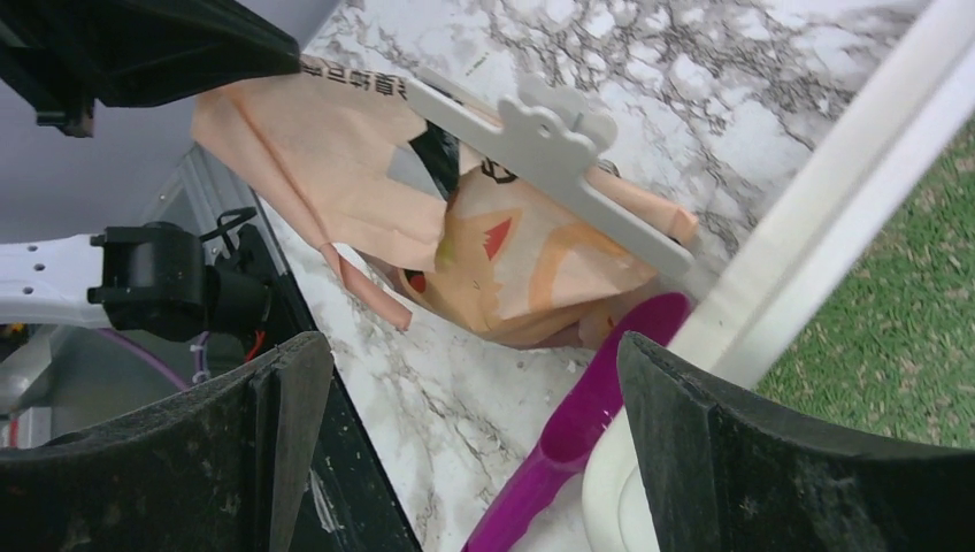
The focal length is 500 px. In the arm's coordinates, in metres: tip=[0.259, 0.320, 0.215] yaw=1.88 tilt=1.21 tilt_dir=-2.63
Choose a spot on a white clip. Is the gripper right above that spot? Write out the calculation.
White clip: at (553, 135)
Going straight down, the gripper lands at: (634, 385)
Offset right in the picture ≈ 0.017 m (measured in the arm's xy plane; from this camera angle, the point appears left of the landing spot)
Offset up in the picture ≈ 0.084 m
Picture right, in the arm's axes = (cos(yaw), sin(yaw)) = (cos(1.88), sin(1.88)) = (-0.304, 0.953)
Picture up, in the arm's axes = (-sin(yaw), cos(yaw)) = (-0.953, -0.304)
Move = offset right * picture right + offset up * picture up = 0.017 * (-0.304, 0.953) + 0.084 * (-0.953, -0.304) = (-0.085, -0.009) m
New position = tip + move = (0.259, 0.320) + (-0.085, -0.009) = (0.174, 0.311) m
Distance to move = sqrt((-0.085)^2 + (-0.009)^2) = 0.085 m
Lined up (within 0.02 m)? 0.085 >= 0.02, so no
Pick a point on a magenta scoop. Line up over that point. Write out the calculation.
Magenta scoop: at (586, 411)
Going straight down, the gripper lands at: (634, 385)
Offset right in the picture ≈ -0.024 m
Offset up in the picture ≈ -0.015 m
Picture right, in the arm's axes = (cos(yaw), sin(yaw)) = (cos(1.88), sin(1.88)) = (-0.304, 0.953)
Picture up, in the arm's axes = (-sin(yaw), cos(yaw)) = (-0.953, -0.304)
Move = offset right * picture right + offset up * picture up = -0.024 * (-0.304, 0.953) + (-0.015) * (-0.953, -0.304) = (0.022, -0.018) m
New position = tip + move = (0.259, 0.320) + (0.022, -0.018) = (0.281, 0.302) m
Distance to move = sqrt(0.022^2 + (-0.018)^2) = 0.028 m
Lined up already (within 0.02 m)? 0.028 >= 0.02, so no
